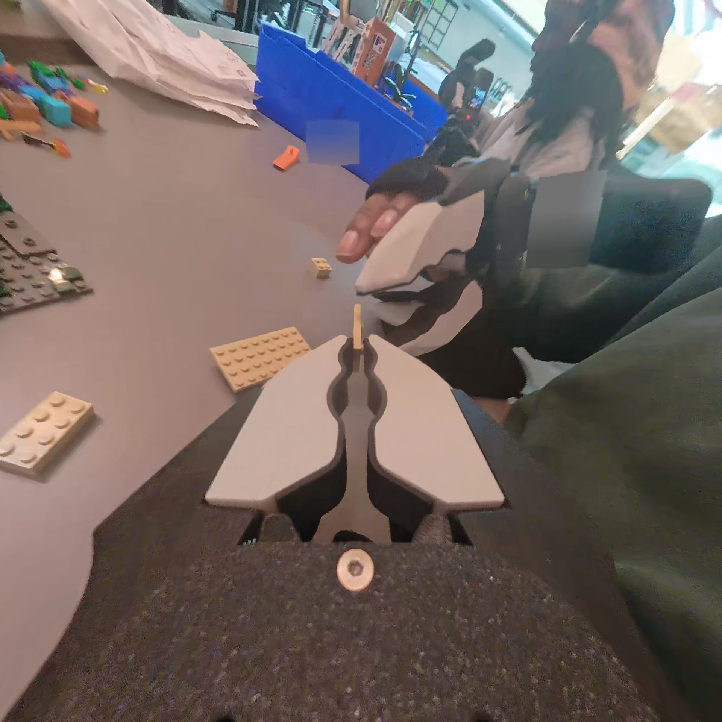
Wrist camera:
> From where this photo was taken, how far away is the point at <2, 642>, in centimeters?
I'd estimate 10.0 centimeters.
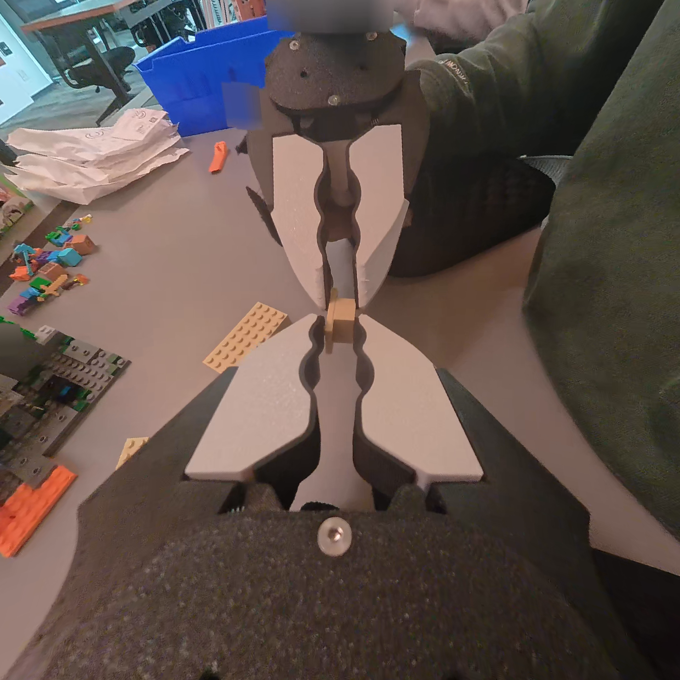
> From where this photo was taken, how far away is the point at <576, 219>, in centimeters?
I'd estimate 17.3 centimeters.
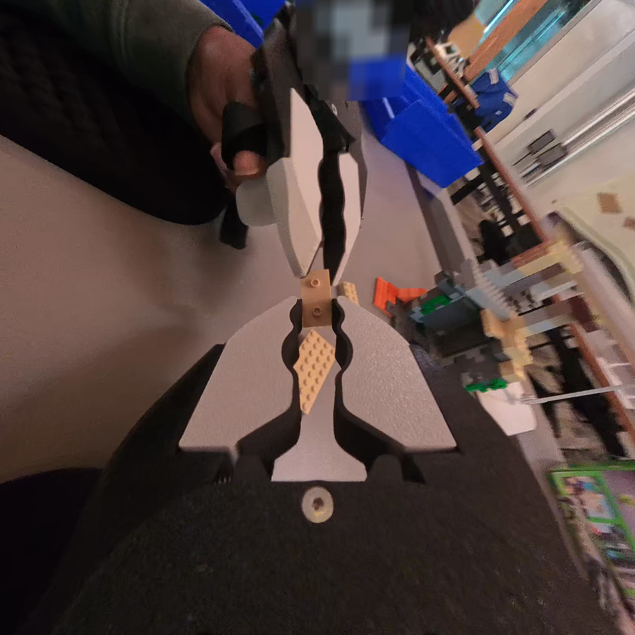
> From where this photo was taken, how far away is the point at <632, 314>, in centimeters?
I'd estimate 29.6 centimeters.
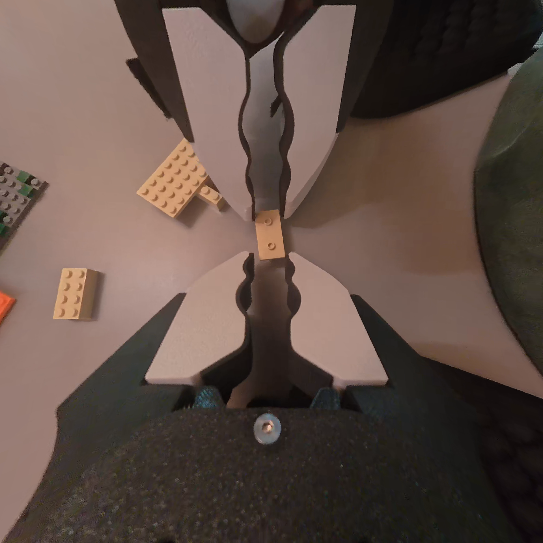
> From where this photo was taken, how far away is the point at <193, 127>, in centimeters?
I'd estimate 10.0 centimeters.
